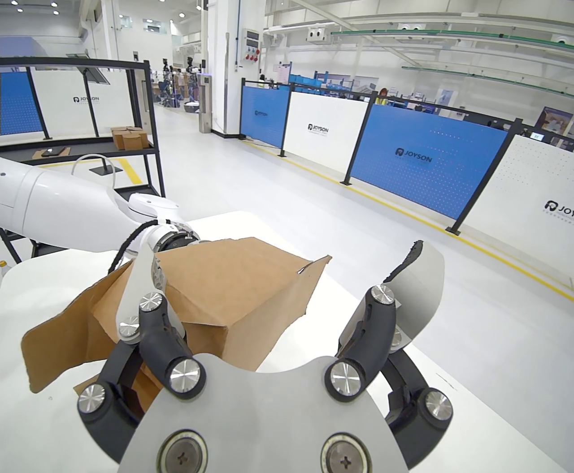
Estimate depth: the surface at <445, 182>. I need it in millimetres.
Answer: 2137 mm
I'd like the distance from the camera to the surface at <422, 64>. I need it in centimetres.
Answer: 318 cm
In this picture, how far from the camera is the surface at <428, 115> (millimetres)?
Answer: 2125 mm
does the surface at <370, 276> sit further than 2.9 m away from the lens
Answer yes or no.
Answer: No
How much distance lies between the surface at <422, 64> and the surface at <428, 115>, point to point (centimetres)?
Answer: 198 cm
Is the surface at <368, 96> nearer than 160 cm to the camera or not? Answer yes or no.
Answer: No
